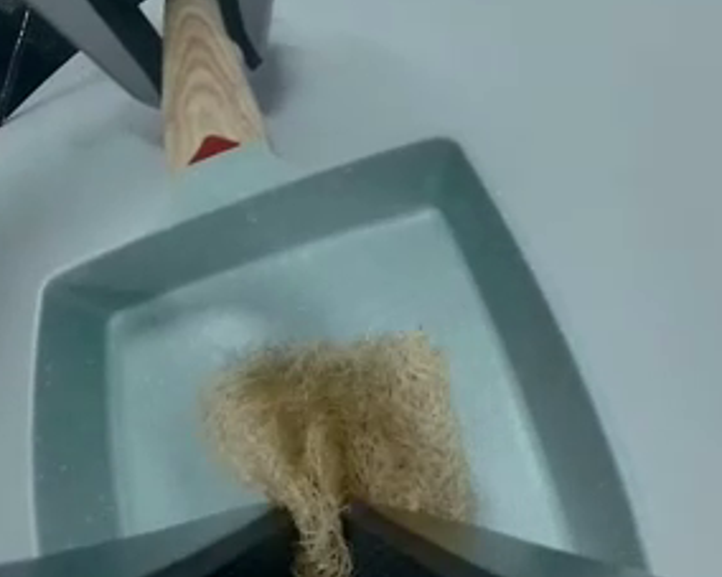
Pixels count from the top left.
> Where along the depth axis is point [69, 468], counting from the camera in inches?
3.9 inches
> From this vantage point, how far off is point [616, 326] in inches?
4.5 inches
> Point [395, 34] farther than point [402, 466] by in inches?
3.5 inches
